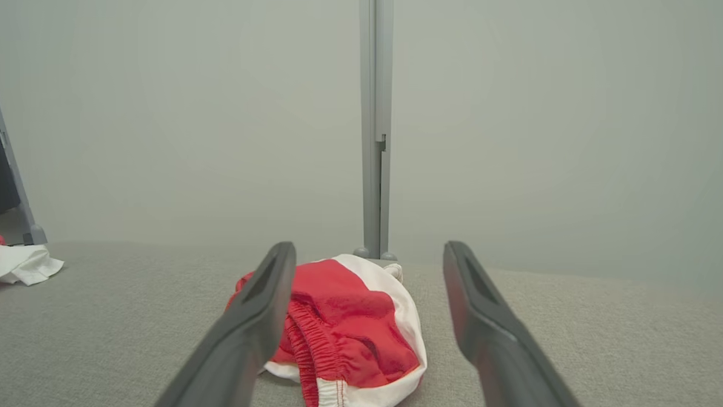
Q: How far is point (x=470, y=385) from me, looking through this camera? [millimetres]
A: Approx. 272 millimetres.
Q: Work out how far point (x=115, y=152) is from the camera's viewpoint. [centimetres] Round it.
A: Approx. 91 centimetres.
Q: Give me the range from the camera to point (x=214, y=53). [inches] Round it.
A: Approx. 31 inches.
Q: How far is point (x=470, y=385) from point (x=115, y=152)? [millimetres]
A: Approx. 985 millimetres.
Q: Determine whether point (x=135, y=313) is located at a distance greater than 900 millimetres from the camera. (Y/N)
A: N.
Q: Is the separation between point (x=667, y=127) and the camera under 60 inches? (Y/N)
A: Y.
